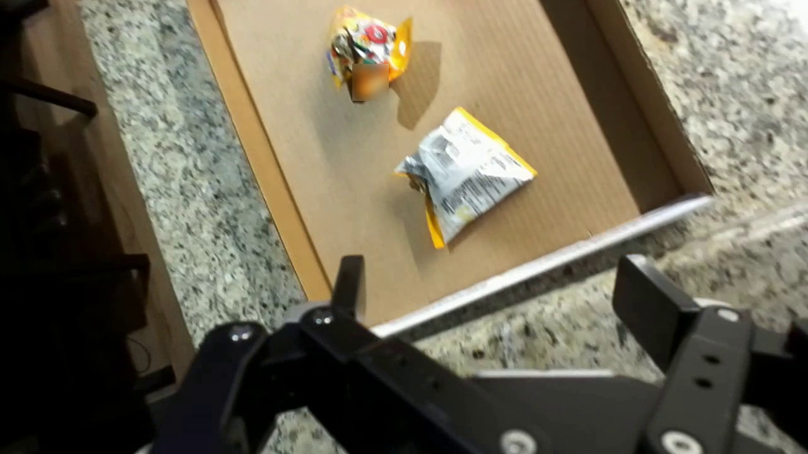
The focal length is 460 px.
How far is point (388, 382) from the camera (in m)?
0.085
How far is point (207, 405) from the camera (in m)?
0.085
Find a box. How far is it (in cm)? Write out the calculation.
Pixel: (540, 64)
Opposite edges: (257, 180), (631, 30)
Apparent size = sqrt((631 - 257)**2 + (180 - 30)**2) = 403 px
Physical size ~ 33.1 cm
Distance = focal length * physical size / apparent size = 460 * 33.1 / 403 = 37.8 cm
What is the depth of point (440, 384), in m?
0.085
